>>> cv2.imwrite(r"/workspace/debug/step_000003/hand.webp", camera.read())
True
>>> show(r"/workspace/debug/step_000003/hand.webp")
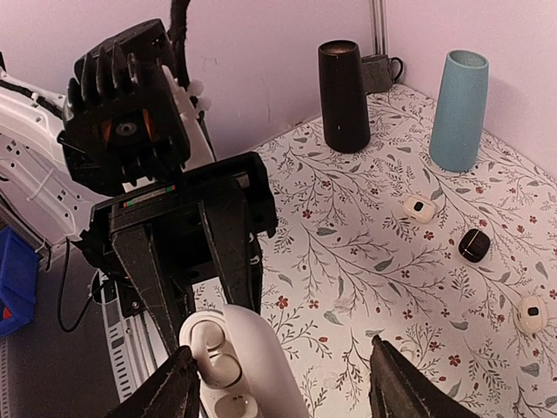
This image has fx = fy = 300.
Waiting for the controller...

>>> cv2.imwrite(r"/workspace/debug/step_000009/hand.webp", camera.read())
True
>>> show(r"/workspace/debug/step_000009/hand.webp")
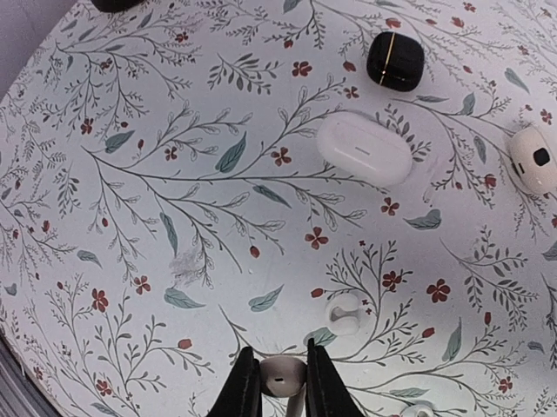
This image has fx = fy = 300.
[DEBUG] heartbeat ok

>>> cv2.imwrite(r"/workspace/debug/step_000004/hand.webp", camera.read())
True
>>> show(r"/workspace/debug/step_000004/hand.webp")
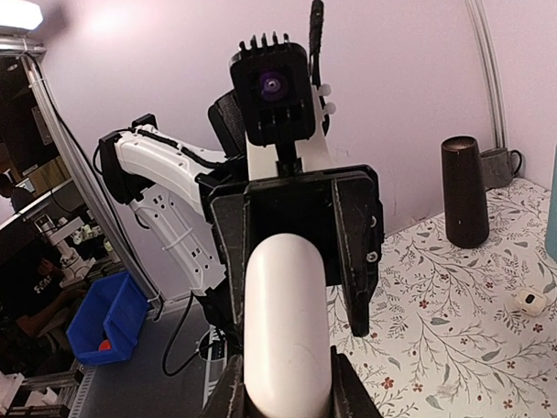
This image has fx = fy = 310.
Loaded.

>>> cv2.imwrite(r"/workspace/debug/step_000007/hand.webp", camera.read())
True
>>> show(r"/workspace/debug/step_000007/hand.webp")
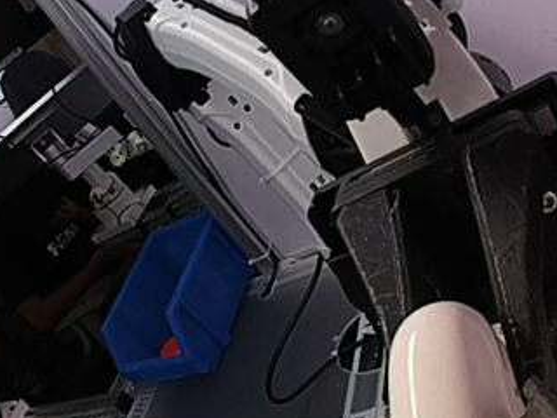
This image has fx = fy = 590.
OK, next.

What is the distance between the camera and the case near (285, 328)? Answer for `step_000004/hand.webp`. 2.9 in
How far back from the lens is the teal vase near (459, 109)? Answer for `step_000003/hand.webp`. 15.7 in
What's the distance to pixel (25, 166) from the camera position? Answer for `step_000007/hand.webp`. 34.7 in
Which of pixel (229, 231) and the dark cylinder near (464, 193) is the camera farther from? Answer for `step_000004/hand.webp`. The dark cylinder near (464, 193)
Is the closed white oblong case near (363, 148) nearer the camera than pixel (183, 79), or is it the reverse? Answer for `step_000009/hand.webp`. The closed white oblong case near (363, 148)
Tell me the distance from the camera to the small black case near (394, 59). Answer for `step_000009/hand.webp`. 7.5 in
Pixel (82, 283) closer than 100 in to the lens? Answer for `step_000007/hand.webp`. Yes
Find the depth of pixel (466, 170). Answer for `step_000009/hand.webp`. 7.5 in
